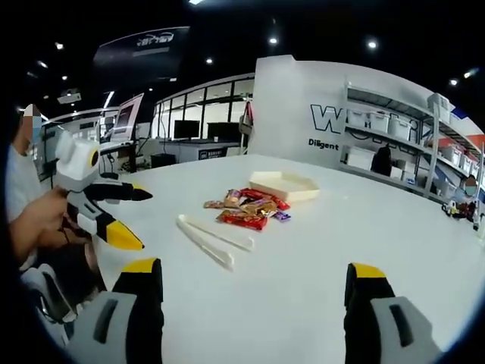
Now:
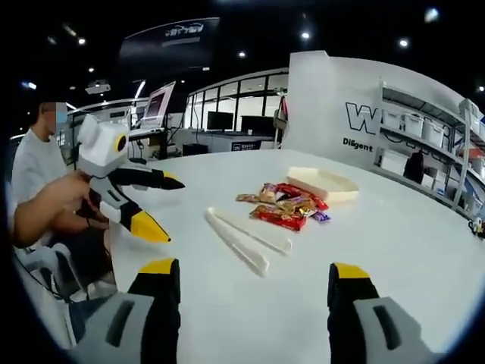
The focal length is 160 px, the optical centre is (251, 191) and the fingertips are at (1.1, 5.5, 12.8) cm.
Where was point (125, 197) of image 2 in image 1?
[100, 209]
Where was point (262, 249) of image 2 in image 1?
[228, 248]
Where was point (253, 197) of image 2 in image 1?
[218, 203]
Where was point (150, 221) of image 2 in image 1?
[124, 230]
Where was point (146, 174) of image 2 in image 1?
[117, 188]
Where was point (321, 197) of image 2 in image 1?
[282, 198]
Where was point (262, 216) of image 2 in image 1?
[227, 220]
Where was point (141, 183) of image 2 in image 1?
[113, 197]
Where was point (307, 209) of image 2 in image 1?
[268, 210]
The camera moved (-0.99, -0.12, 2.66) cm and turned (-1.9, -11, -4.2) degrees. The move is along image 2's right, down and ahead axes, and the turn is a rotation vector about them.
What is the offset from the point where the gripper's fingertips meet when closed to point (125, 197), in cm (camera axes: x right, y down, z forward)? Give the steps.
Match in image 1: (100, 209)
Lens distortion: too large to triangulate
Depth ≈ 15.0 cm
Right of the camera ≈ -15.5 cm
Down from the camera ≈ 0.7 cm
Offset = (right, down, depth) - fingertips = (-15.5, 0.7, 15.0) - (1.1, 5.5, 12.8) = (-16.6, -4.8, 2.2) cm
Between the fingers? no
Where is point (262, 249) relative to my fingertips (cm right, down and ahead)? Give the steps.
Match in image 1: (228, 248)
Lens distortion: small
With the camera's turn undone = (228, 248) rotated by (1.9, 11, 4.2) degrees = (255, 241)
Shift in y = 241 - 249 = -8 px, too small to triangulate
Depth ≈ 19.0 cm
Right of the camera ≈ 1.3 cm
Down from the camera ≈ 7.2 cm
Offset = (right, down, depth) - fingertips = (1.3, 7.2, 19.0) - (1.1, 5.5, 12.8) = (0.2, 1.7, 6.2) cm
Between the fingers? no
